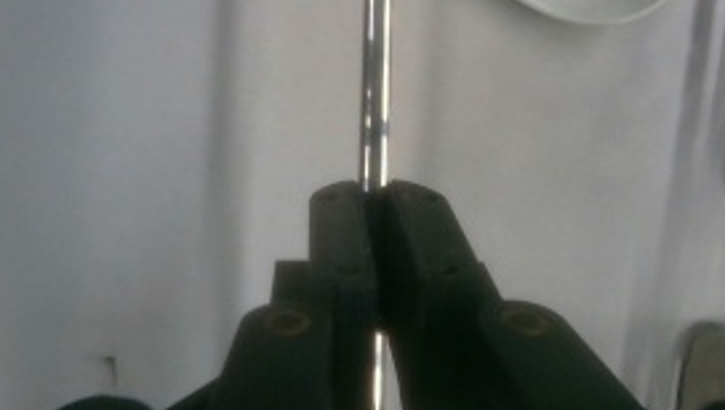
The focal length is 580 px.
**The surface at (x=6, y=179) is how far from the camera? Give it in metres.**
0.155 m.

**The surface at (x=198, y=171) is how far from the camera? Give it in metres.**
0.168 m.

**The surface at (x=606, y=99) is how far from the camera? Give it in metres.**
0.199 m.

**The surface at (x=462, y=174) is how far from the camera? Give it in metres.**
0.189 m.

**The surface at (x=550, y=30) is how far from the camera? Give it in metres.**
0.191 m.

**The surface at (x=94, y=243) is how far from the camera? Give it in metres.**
0.163 m.

